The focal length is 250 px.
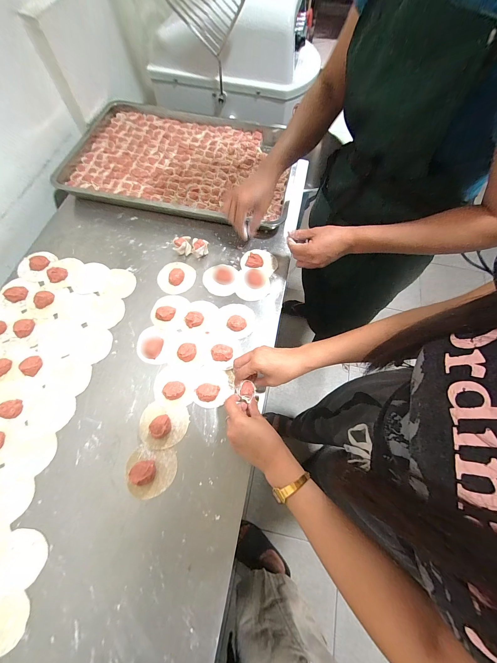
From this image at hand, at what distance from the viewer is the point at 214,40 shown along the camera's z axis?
67.1cm

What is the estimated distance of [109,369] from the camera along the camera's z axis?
18.81 inches

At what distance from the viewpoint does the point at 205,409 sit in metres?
0.450

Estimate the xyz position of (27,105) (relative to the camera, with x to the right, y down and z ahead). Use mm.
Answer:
(-509, -519, 576)

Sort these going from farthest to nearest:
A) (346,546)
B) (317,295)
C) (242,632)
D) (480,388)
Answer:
(317,295), (242,632), (346,546), (480,388)

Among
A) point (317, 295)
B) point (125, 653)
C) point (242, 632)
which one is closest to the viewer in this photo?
point (125, 653)

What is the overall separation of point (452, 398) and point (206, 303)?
1.453ft

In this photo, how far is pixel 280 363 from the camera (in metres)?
0.400

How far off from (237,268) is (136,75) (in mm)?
810

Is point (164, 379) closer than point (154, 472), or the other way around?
point (154, 472)

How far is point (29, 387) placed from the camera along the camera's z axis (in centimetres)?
45.3

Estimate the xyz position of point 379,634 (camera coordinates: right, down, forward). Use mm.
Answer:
(117, 270, 223)

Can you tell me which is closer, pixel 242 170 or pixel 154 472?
pixel 154 472

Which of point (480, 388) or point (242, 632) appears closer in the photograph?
point (480, 388)

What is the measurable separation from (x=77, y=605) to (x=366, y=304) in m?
0.859

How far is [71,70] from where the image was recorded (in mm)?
611

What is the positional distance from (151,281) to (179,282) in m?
0.063

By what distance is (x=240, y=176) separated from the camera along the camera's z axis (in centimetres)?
65.6

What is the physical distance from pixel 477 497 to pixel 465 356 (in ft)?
0.296

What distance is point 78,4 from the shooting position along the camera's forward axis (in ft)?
1.962

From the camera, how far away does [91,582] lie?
1.149 feet

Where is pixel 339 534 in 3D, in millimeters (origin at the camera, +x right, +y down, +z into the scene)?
(100, 223, 275)

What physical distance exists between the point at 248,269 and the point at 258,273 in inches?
0.90
